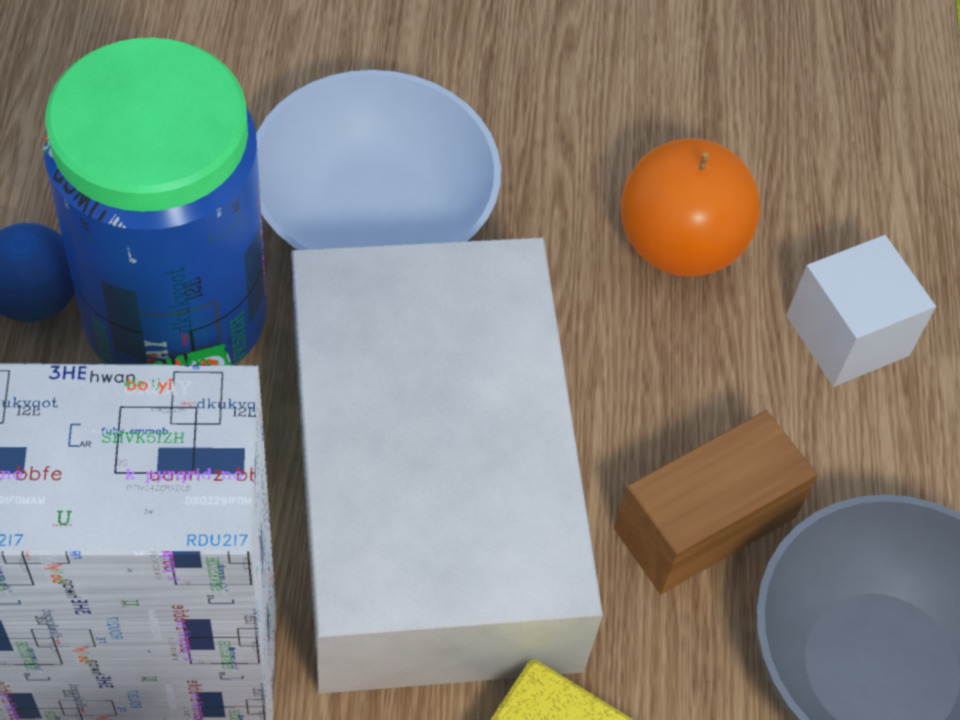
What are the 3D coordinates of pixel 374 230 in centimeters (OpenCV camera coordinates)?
(-4.8, -5.9, 79.7)

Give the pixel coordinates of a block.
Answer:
(713, 501)

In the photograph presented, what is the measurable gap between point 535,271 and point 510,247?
0.051 ft

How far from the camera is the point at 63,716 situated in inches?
24.34

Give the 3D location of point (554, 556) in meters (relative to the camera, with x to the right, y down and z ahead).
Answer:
(0.028, 0.074, 0.658)

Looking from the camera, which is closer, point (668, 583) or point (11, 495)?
point (11, 495)

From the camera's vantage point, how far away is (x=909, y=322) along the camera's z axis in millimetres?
754

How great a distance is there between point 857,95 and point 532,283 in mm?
240

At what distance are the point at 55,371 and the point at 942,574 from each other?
1.233 ft

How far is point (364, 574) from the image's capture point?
25.56 inches

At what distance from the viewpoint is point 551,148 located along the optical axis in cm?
83.4

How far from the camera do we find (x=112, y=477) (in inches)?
20.33

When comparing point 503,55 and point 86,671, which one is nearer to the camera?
point 86,671

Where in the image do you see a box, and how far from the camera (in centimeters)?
(439, 466), 67.5 centimeters

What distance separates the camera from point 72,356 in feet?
2.48

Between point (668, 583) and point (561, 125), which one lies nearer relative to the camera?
point (668, 583)

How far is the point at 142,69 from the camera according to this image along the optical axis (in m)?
0.66

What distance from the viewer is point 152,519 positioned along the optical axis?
1.675 feet

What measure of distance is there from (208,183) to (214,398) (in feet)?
0.45
